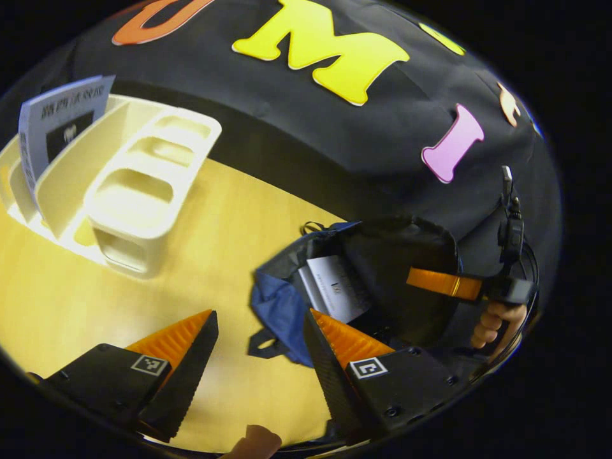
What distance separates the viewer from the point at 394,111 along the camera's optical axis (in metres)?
0.383

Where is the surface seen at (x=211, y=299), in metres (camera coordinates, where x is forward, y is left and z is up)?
(0.286, 0.150, -0.133)

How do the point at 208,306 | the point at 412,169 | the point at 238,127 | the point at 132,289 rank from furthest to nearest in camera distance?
1. the point at 412,169
2. the point at 238,127
3. the point at 208,306
4. the point at 132,289

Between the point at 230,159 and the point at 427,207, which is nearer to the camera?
the point at 230,159

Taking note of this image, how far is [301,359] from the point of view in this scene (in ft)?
1.007

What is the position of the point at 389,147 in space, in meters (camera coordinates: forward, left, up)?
(0.468, -0.234, 0.243)

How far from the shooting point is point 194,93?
301mm

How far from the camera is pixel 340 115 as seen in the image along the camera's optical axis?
392 millimetres

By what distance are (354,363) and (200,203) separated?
0.419 meters

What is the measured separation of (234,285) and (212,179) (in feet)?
0.967

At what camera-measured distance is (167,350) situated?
0.213 ft

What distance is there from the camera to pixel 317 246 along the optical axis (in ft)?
1.385

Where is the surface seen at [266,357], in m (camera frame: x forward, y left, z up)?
(0.287, 0.058, -0.258)

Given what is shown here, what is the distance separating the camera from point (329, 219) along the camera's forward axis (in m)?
0.643

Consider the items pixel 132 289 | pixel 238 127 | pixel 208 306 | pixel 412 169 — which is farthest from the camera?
pixel 412 169

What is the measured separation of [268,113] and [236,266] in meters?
0.382

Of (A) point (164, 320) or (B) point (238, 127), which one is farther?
(B) point (238, 127)

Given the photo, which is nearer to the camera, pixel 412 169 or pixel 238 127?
pixel 238 127

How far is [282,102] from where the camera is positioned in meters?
0.363

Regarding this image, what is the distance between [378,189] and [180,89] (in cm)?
62.0

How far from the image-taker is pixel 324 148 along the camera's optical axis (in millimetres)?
465

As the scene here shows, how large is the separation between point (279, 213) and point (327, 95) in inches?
13.96

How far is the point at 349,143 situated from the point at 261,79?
27.2cm
